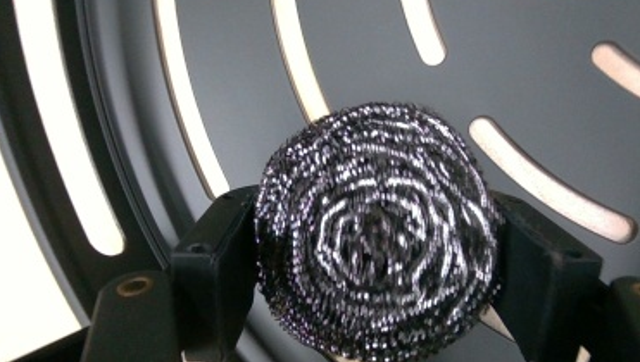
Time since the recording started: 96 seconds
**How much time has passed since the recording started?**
96 seconds have passed since the recording started.

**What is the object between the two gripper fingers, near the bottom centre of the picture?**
It is a metal scourer.

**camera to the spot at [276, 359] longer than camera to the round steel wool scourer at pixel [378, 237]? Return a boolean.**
true

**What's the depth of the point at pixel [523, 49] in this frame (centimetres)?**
around 11.1 centimetres

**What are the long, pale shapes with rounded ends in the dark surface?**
Slots

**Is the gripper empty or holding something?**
Holding something

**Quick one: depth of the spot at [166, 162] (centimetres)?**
around 12.8 centimetres

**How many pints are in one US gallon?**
Eight pints

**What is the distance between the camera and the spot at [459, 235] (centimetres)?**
around 6.4 centimetres

